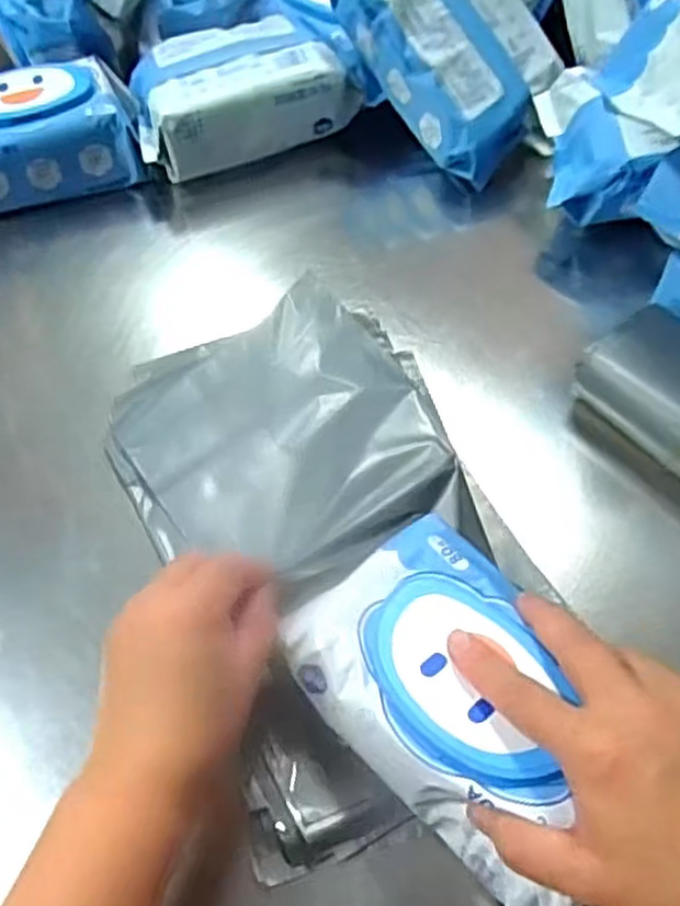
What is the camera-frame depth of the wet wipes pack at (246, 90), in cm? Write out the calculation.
Edge pixels: (139, 141), (351, 78)
Physical span across the view ≈ 18.8 cm
Span in the image = sqrt((351 - 139)^2 + (141 - 78)^2) = 221 px
Focal length ≈ 790 px
Depth = focal length * physical span / span in the image = 790 * 18.8 / 221 = 67.2 cm
